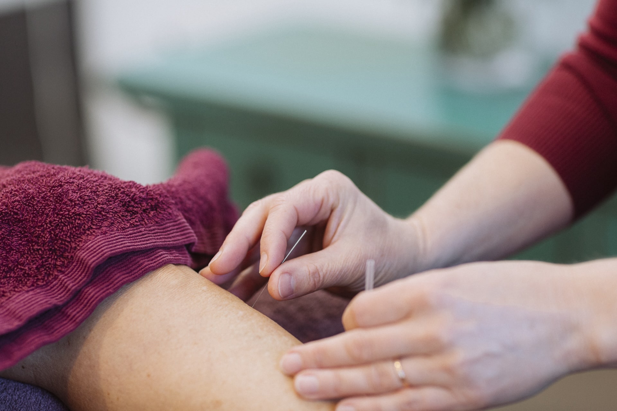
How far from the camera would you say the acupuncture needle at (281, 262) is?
Its depth is about 52.1 centimetres.
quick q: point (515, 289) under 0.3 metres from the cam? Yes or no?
No.
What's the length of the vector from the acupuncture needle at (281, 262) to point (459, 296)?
Looks like 12.1 centimetres.
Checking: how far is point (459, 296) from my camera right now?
Close to 44.4 centimetres.
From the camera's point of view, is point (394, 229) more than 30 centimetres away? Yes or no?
Yes.
